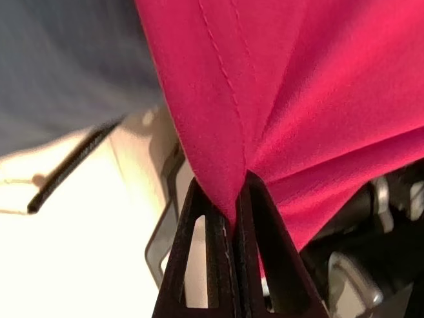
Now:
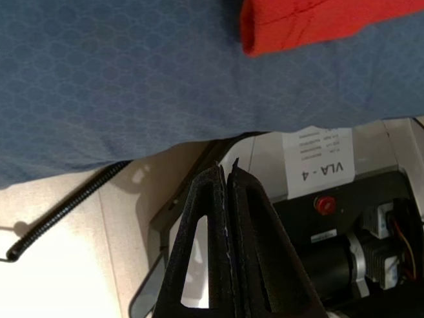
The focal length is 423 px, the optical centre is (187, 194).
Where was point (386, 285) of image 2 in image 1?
[412, 214]
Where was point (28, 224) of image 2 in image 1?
[44, 177]
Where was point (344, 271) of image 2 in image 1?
[365, 203]
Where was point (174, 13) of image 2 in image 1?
out of view
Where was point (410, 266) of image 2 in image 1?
out of view
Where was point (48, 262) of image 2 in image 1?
[70, 210]
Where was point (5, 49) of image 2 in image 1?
out of view
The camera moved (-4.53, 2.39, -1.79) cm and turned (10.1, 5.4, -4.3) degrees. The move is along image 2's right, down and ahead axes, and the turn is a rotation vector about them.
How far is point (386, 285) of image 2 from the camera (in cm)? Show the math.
Match in image 1: (412, 214)
Lens distortion: small
Corrected for the turn = (412, 214) rotated by (-10.1, -5.4, 4.3) degrees = (364, 303)
Disparity in x = 364 - 386 = -22 px
Pixels from centre = 364 - 187 = 177 px
Depth = (focal length · move right - pixels from centre · move ahead) / disparity = (423 · (-4.53) - 177 · (-1.79)) / (-22) = (-1916.19 - (-316.83)) / (-22) = -1599.36 / (-22) = 72.7 cm
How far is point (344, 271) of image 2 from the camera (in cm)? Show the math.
Match in image 1: (365, 203)
Lens distortion: small
Corrected for the turn = (365, 203) rotated by (-10.1, -5.4, 4.3) degrees = (319, 289)
Disparity in x = 319 - 344 = -25 px
Pixels from centre = 319 - 187 = 132 px
Depth = (focal length · move right - pixels from centre · move ahead) / disparity = (423 · (-4.53) - 132 · (-1.79)) / (-25) = (-1916.19 - (-236.28)) / (-25) = -1679.91 / (-25) = 67.2 cm
